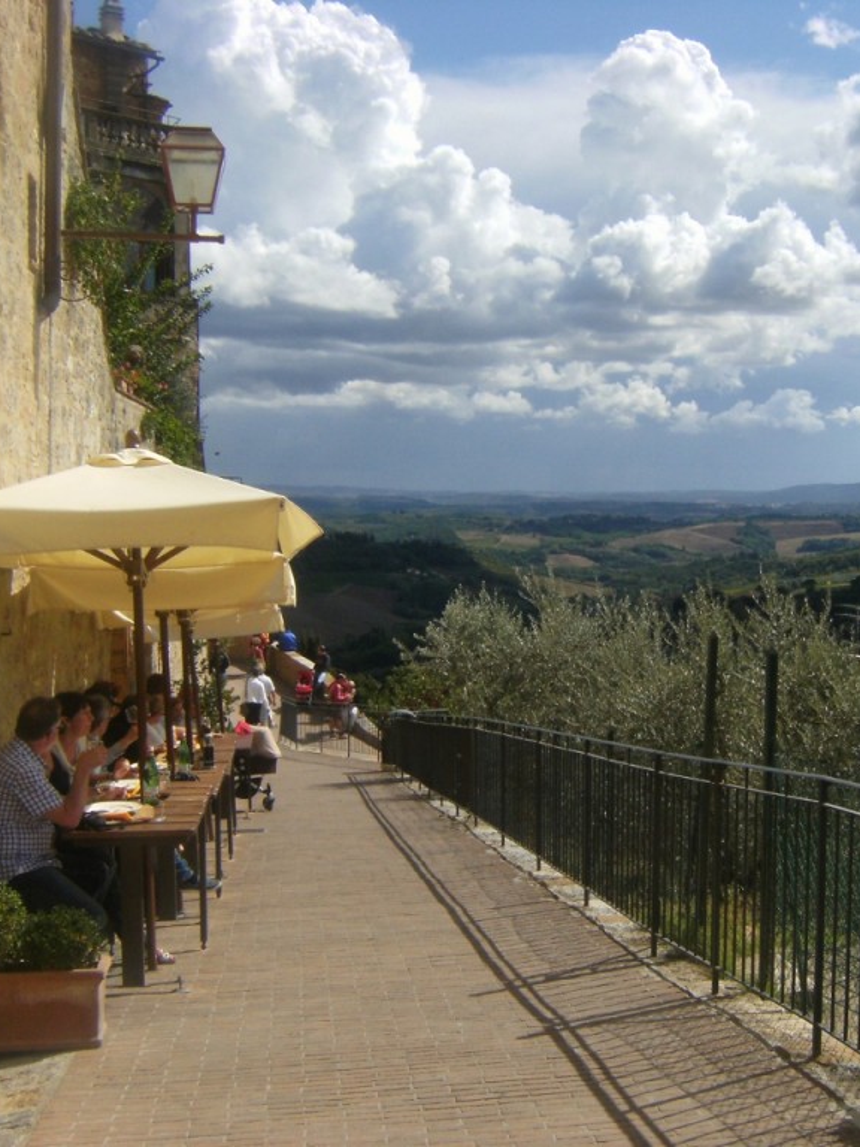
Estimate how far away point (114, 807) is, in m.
7.891
